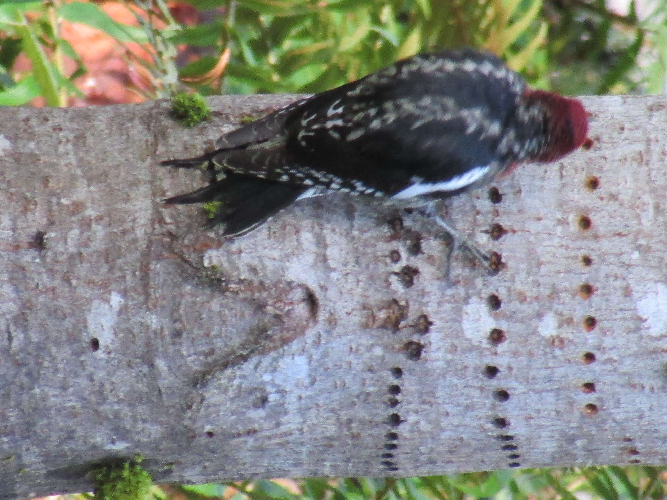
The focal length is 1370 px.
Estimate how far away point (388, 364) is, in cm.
62.3
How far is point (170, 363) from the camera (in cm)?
61.2
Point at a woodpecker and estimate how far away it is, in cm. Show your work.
Pixel: (387, 139)
Opposite edges: (166, 202), (578, 102)
Apparent span = √((578 - 166)² + (202 - 102)²) = 424 px
Real span ≈ 19.9 cm
Depth = focal length · real span / apparent span = 1370 · 19.9 / 424 = 64.3 cm
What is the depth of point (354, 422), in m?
0.633
